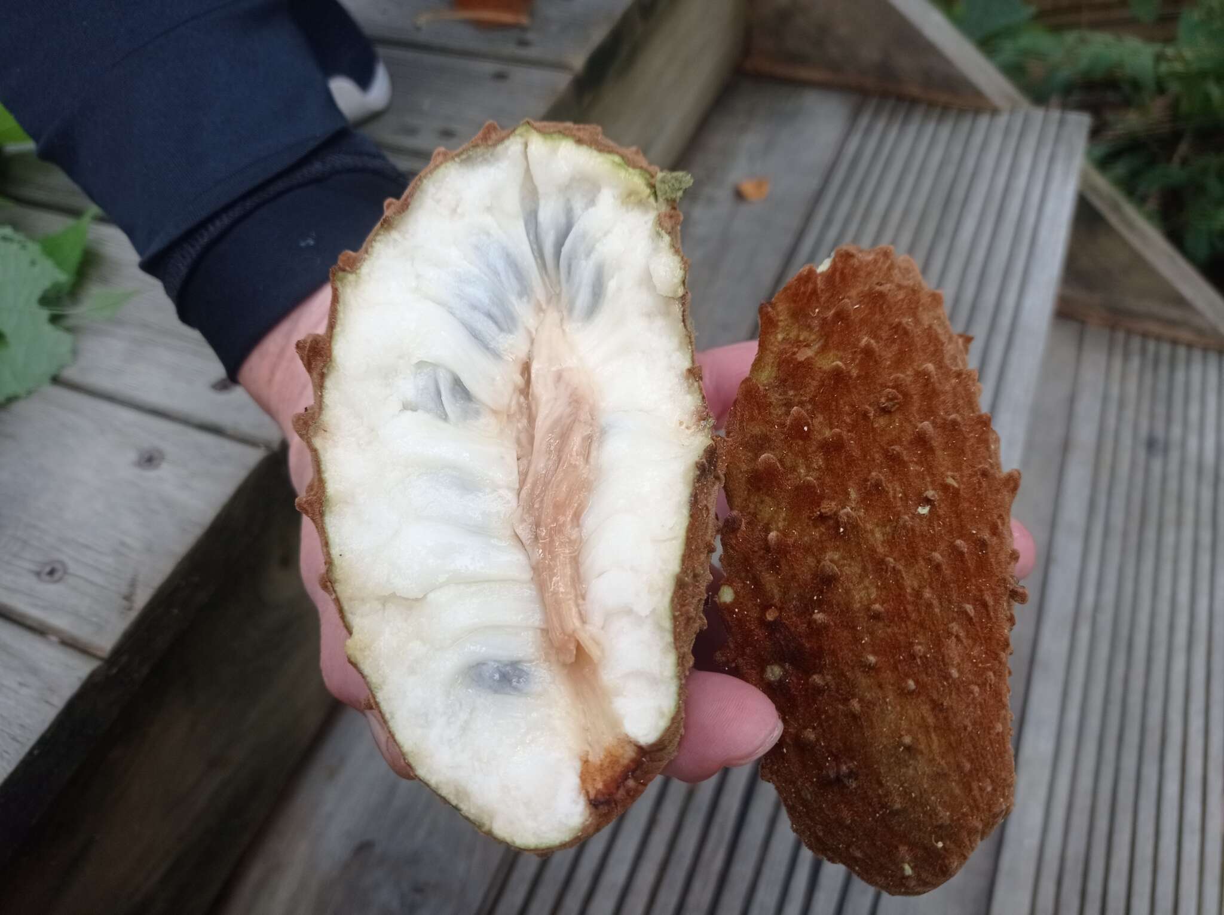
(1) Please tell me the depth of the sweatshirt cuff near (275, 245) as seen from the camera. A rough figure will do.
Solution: ~35 centimeters
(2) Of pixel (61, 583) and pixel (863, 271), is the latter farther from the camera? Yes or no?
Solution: No
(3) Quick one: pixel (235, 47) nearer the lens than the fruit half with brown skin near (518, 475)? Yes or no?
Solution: No
